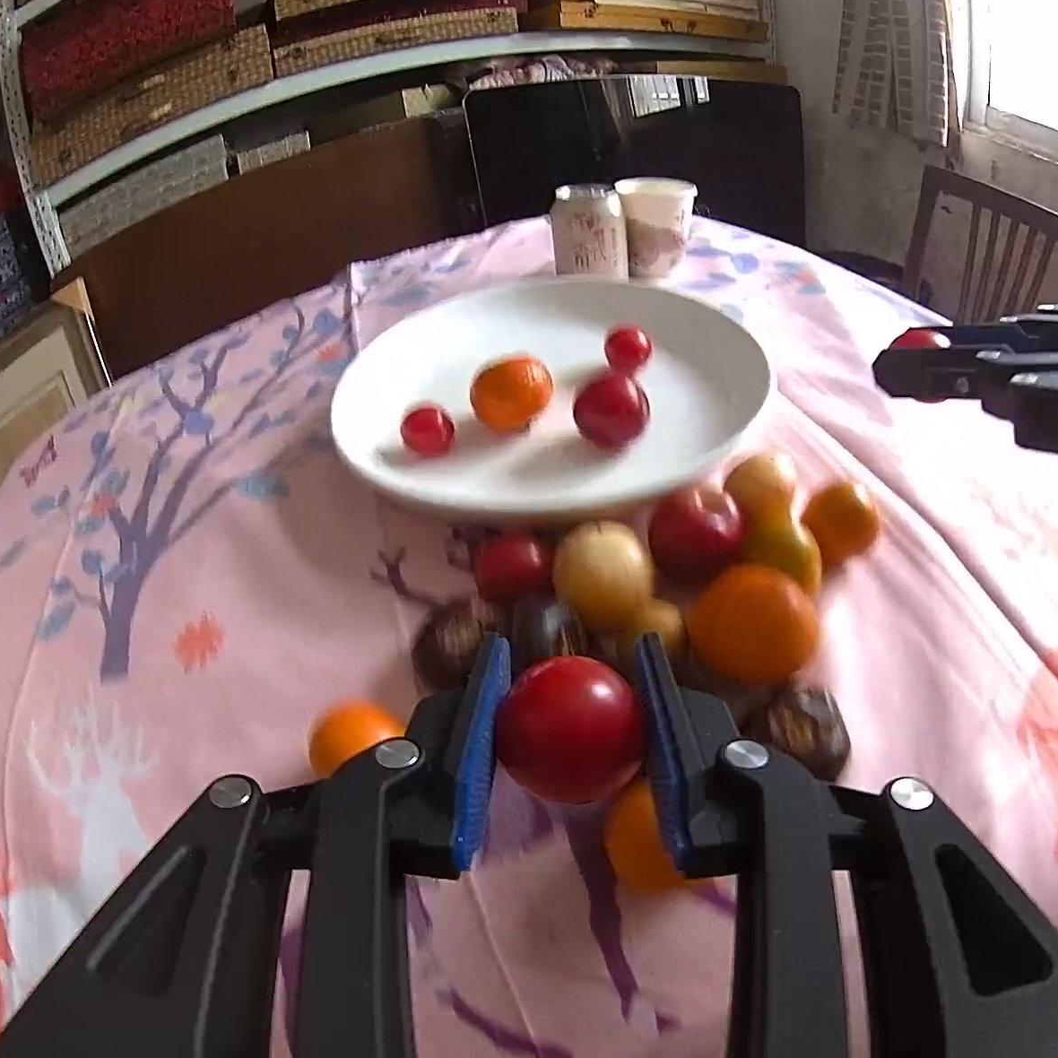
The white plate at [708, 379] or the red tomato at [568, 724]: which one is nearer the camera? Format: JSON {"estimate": "red tomato"}
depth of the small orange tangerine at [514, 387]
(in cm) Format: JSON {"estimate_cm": 28.2}
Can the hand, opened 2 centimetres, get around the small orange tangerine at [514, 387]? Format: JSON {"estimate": false}
